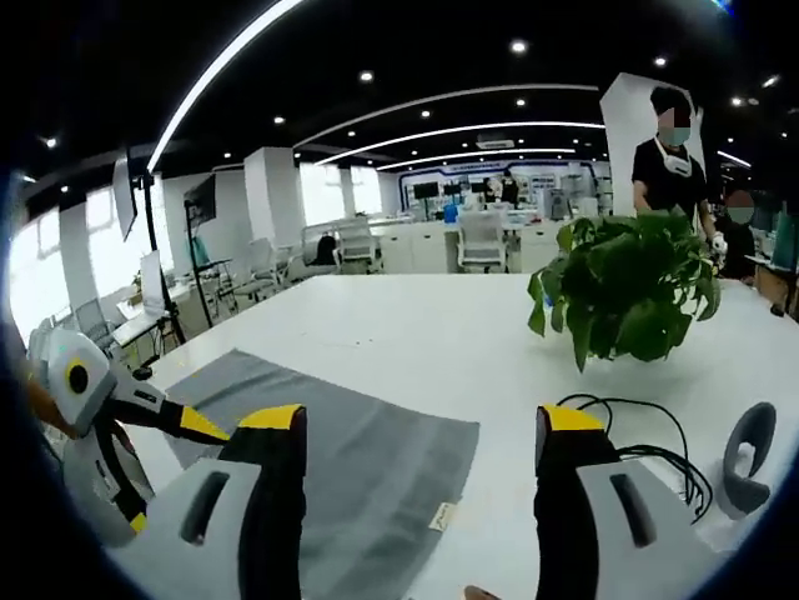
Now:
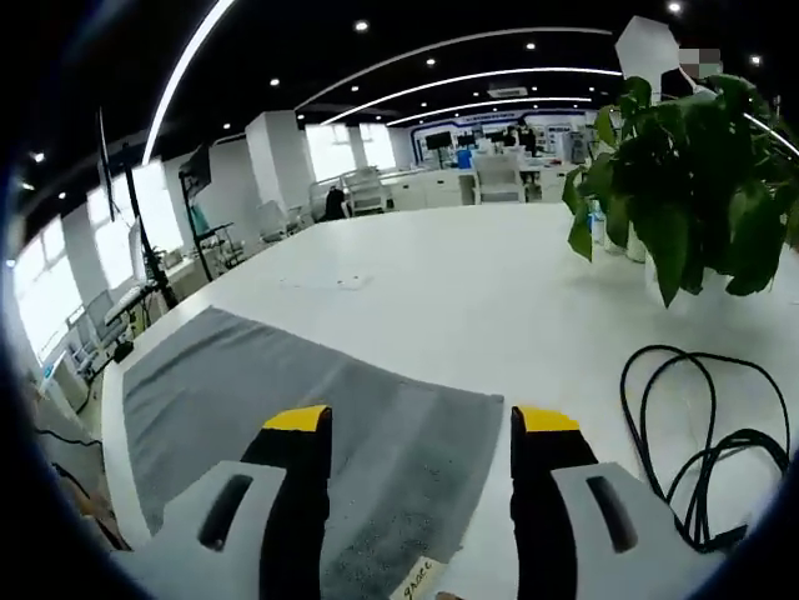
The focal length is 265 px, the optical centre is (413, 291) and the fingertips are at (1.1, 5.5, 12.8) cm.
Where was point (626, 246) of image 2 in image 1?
[561, 333]
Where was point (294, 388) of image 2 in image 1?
[340, 423]
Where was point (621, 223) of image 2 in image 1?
[559, 318]
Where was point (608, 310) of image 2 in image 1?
[548, 372]
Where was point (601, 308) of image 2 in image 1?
[543, 370]
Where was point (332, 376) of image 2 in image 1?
[373, 415]
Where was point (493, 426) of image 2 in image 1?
[472, 444]
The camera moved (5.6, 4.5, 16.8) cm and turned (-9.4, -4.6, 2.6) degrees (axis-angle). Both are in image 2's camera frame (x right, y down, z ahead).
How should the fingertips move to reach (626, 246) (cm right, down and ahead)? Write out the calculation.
Match in image 1: (561, 333)
Lens distortion: too large to triangulate
Estimated depth ≈ 21.7 cm
Right of the camera ≈ 23.4 cm
Down from the camera ≈ -4.9 cm
Offset = (right, down, depth) - fingertips = (23.4, -4.9, 21.7) - (1.1, 5.5, 12.8) = (22.3, -10.4, 8.9) cm
Is that point where the fingertips would close? no
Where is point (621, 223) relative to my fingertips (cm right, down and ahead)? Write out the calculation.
Match in image 1: (559, 318)
Lens distortion: too large to triangulate
Estimated depth ≈ 20.8 cm
Right of the camera ≈ 22.0 cm
Down from the camera ≈ -7.2 cm
Offset = (right, down, depth) - fingertips = (22.0, -7.2, 20.8) - (1.1, 5.5, 12.8) = (20.9, -12.7, 8.0) cm
Is that point where the fingertips would close? no
